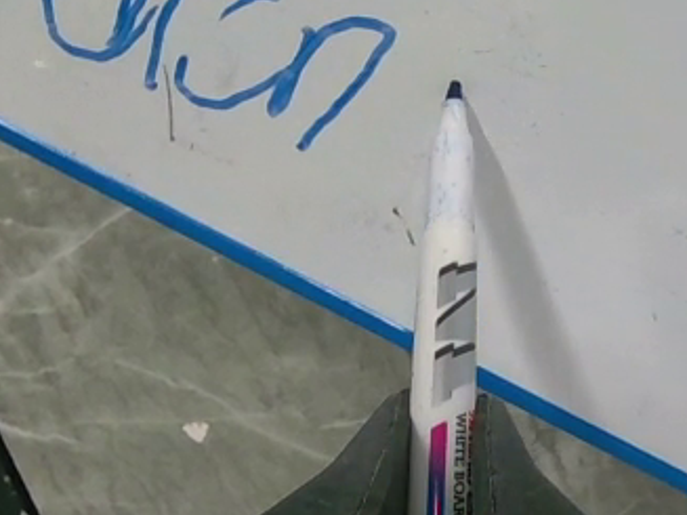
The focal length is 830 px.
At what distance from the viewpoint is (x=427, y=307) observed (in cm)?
13.2

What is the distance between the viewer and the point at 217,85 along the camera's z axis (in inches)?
7.12

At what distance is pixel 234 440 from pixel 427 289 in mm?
221

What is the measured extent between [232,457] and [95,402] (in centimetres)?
5.8

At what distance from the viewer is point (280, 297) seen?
332mm

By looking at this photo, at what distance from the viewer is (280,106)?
0.178 meters

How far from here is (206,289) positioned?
1.096ft

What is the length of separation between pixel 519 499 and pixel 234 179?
11.7cm

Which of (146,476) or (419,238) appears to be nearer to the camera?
(419,238)

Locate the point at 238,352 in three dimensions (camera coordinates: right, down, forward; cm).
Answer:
(-4.0, 3.8, 33.4)

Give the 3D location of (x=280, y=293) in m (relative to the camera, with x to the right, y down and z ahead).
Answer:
(-0.024, 0.014, 0.332)

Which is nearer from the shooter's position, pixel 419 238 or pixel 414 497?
pixel 414 497

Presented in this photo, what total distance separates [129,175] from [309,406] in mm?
156

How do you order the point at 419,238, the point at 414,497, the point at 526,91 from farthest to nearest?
the point at 419,238, the point at 526,91, the point at 414,497

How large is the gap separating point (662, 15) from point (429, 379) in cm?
7.9

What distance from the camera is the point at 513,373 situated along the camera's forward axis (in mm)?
199

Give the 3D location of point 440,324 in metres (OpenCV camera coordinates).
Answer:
(0.015, 0.011, 0.129)

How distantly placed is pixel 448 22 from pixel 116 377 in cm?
23.2

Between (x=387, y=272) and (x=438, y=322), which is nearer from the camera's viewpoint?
(x=438, y=322)

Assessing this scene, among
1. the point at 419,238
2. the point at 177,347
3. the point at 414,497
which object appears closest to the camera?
the point at 414,497

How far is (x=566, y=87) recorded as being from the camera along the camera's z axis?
15.7cm

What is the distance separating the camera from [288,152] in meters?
0.184

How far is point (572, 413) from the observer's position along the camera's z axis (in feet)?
0.660
